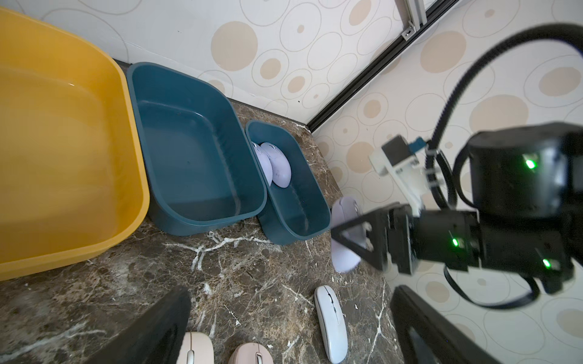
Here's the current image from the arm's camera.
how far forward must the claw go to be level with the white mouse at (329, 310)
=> The white mouse at (329, 310): 16.4cm.
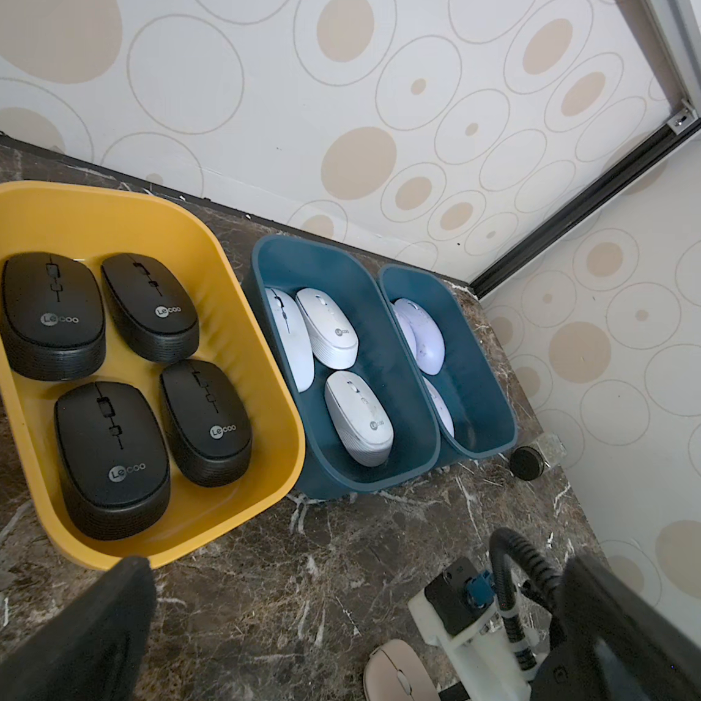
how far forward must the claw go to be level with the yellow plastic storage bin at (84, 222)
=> The yellow plastic storage bin at (84, 222): 25.3cm.
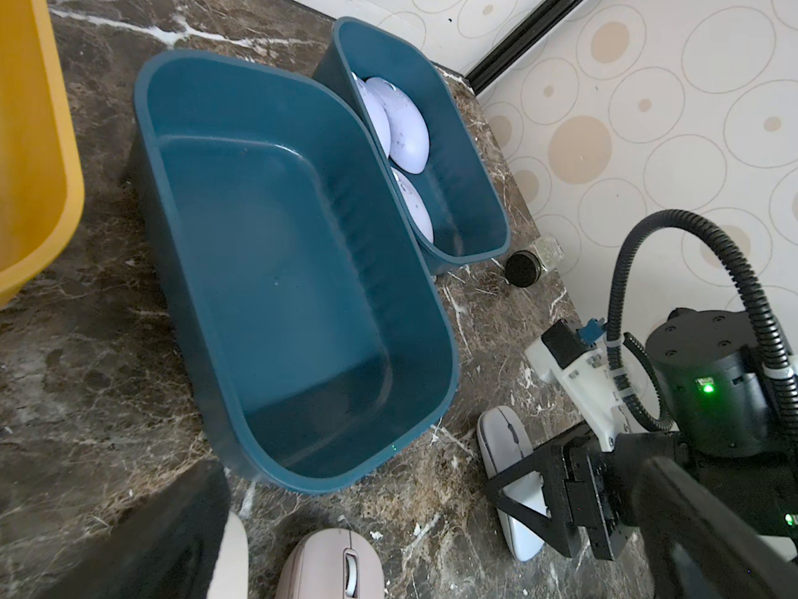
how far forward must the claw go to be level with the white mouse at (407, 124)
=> The white mouse at (407, 124): 39.2cm.
